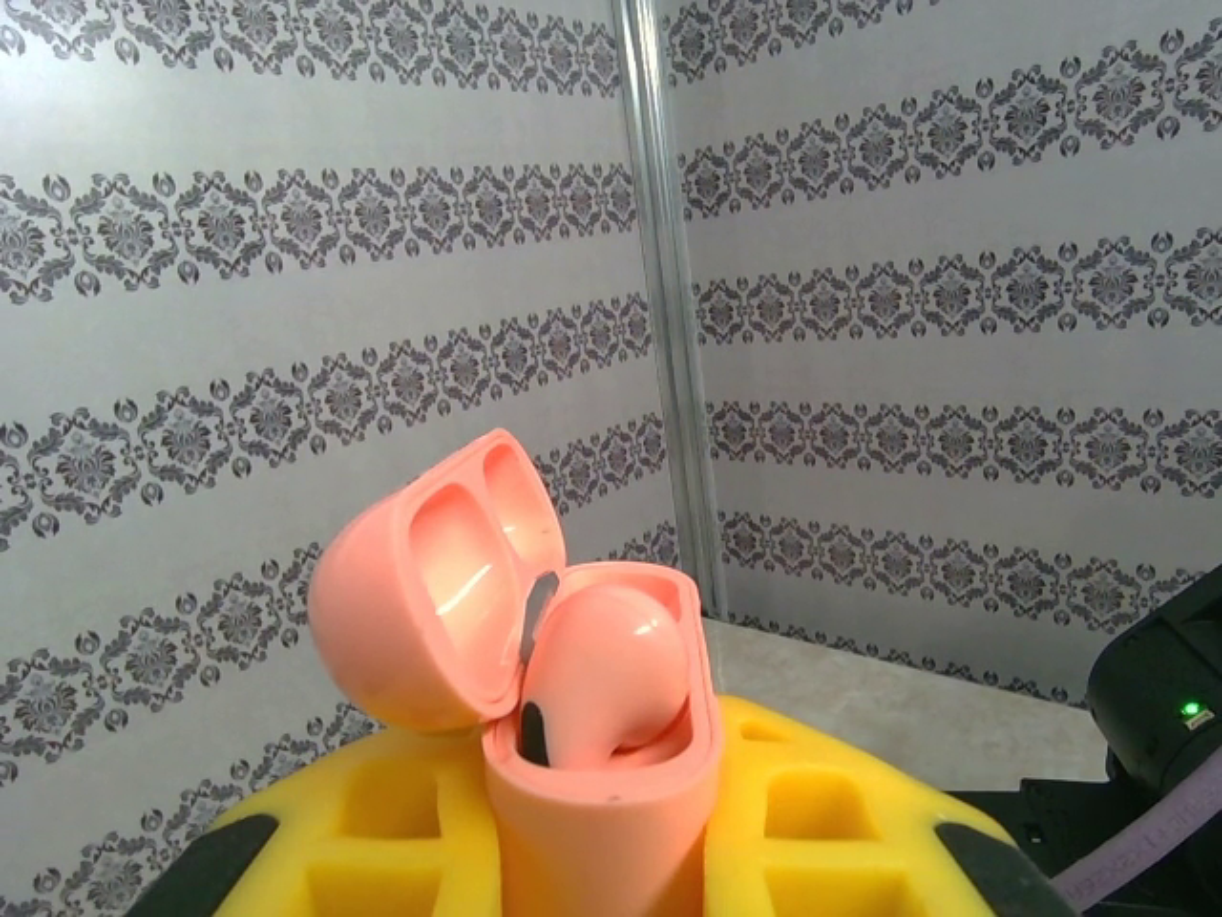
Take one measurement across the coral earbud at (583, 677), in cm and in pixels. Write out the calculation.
Real span ≈ 1.4 cm
Edges: (526, 677), (686, 677)
Span in pixels = 686 - 526 = 160 px
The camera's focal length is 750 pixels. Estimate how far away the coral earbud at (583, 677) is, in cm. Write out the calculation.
Depth = focal length * real span / span in pixels = 750 * 1.4 / 160 = 6.6 cm
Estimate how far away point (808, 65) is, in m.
0.68
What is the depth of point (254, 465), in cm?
53.4
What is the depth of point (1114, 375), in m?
0.59
